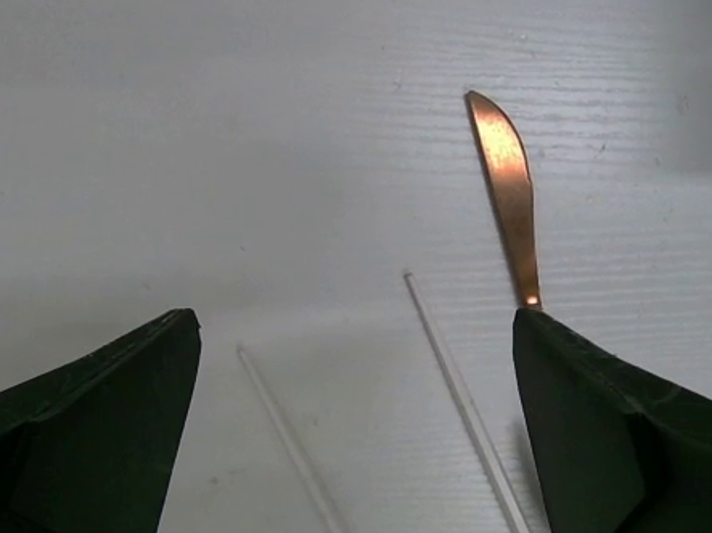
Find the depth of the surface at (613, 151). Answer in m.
0.218 meters.
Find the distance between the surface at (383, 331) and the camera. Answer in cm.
21.8 centimeters.
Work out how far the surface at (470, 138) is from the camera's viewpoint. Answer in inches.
8.5 inches.
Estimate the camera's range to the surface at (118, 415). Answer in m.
0.105 meters.
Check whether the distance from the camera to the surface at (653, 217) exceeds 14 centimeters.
Yes.
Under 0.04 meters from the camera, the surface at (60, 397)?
No.
